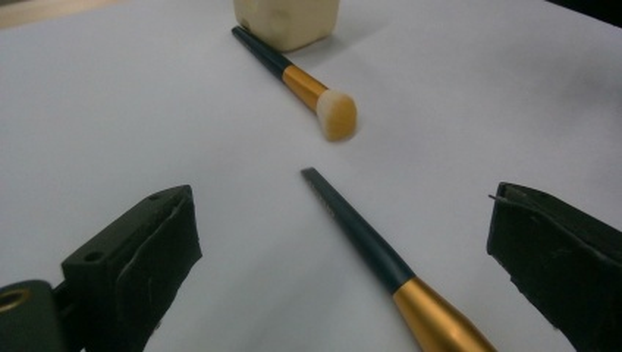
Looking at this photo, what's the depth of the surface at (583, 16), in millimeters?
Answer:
398 millimeters
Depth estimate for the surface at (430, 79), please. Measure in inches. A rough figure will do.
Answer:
12 inches
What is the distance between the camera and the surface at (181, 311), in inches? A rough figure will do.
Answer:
6 inches
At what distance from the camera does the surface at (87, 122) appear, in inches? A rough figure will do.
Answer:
9 inches
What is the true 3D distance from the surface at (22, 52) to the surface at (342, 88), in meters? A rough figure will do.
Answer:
0.28 meters
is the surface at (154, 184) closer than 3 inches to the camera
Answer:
no
